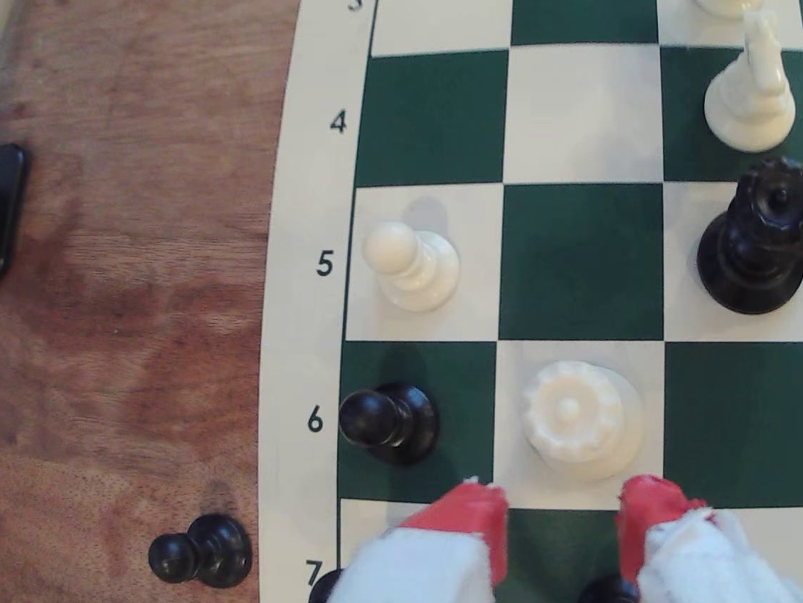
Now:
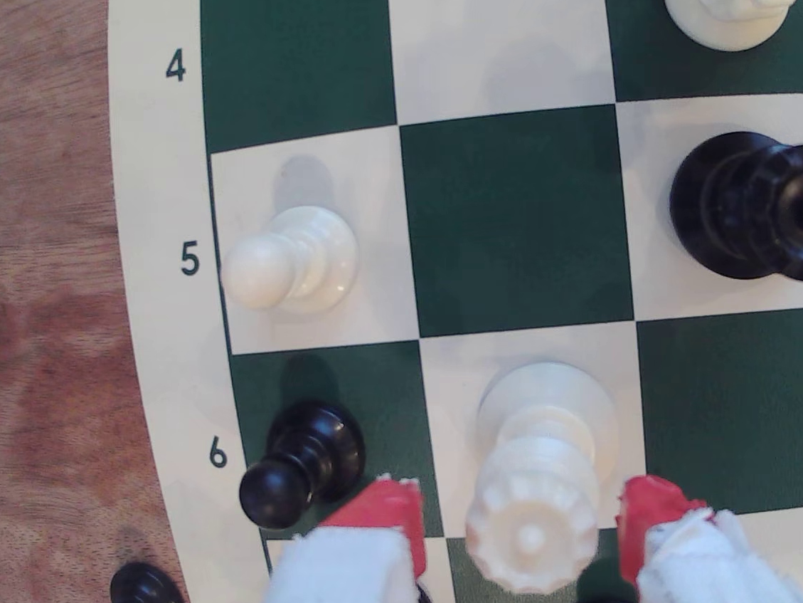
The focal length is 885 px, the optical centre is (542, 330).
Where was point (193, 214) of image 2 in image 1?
[334, 231]
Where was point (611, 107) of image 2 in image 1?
[659, 185]
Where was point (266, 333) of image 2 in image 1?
[376, 326]
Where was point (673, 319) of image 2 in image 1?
[694, 342]
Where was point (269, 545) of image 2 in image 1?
[343, 505]
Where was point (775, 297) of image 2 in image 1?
[774, 331]
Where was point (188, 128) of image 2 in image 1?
[341, 167]
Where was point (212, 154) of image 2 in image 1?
[357, 188]
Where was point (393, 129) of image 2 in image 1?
[499, 186]
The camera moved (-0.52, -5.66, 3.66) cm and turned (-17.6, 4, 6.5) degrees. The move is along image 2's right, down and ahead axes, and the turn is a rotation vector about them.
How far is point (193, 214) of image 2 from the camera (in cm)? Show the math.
Same point in image 1: (334, 231)
Lens distortion: too large to triangulate
Depth ≈ 15.0 cm
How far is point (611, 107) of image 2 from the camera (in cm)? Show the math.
Same point in image 1: (659, 185)
Lens distortion: small
Corrected for the turn = (659, 185) rotated by (17.6, -4, -6.5) degrees = (570, -127)
Disparity in y = -127 − 107 = -234 px
Pixels from centre = -127 − 330 = -457 px
Depth = (focal length × move down − pixels from centre × move ahead) ÷ disparity = (885 × (-5.66) − (-457) × 3.66) ÷ (-234) = (-5009.1 − (-1672.62)) ÷ (-234) = -3336.48 ÷ (-234) = 14.3 cm
